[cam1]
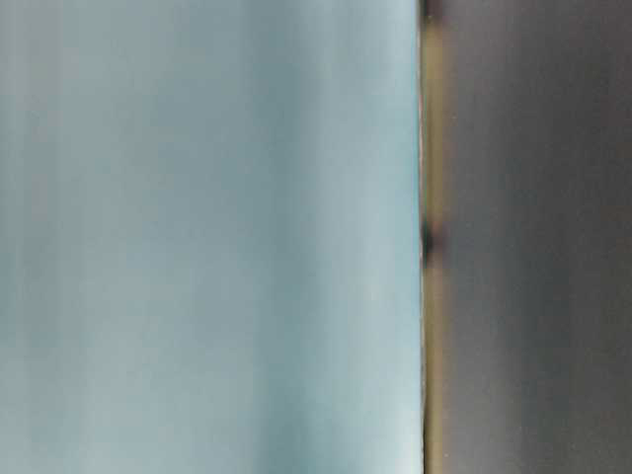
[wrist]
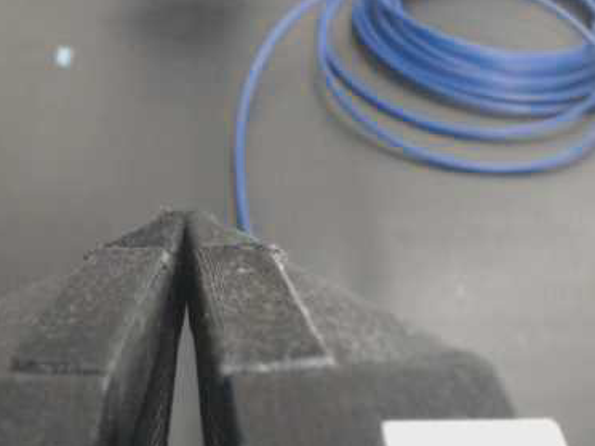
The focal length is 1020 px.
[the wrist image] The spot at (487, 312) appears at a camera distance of 15.9 inches.
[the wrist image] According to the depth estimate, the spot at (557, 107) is 19.8 inches from the camera.
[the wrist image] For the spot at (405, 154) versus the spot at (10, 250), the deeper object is the spot at (405, 154).
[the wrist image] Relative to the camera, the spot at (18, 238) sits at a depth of 16.1 inches.
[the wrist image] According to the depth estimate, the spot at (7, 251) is 15.8 inches from the camera.
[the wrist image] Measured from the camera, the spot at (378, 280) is 16.2 inches away.
